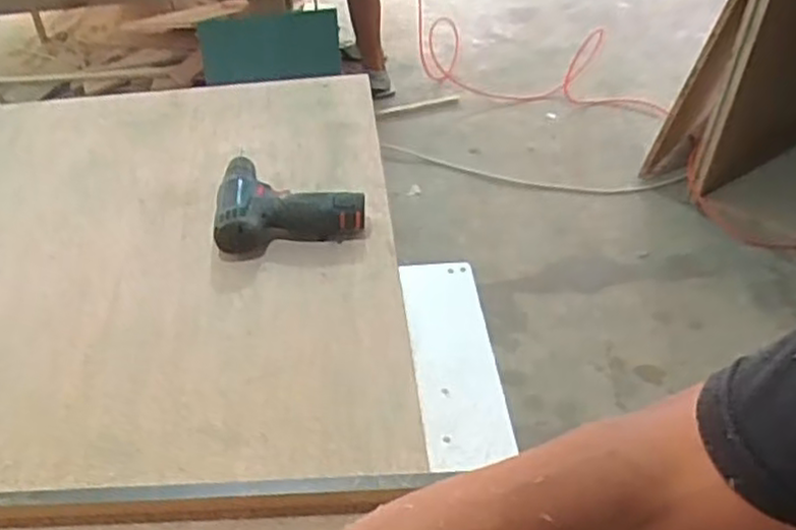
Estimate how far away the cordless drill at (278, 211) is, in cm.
95.8
